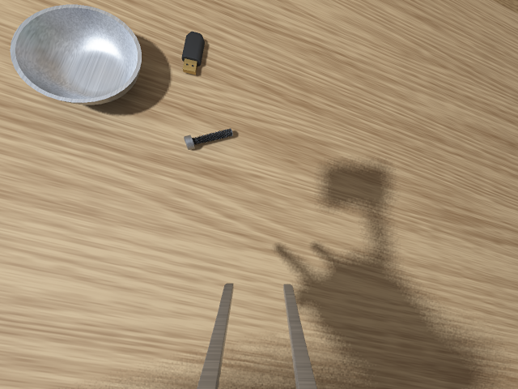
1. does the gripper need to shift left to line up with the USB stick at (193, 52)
Yes
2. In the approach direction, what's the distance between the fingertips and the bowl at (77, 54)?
12.3 cm
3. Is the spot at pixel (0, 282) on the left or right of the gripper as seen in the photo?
Left
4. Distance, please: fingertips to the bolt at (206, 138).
13.3 cm
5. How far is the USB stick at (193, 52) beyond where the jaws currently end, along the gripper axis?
14.5 cm
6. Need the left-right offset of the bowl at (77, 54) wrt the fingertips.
16.1 cm left
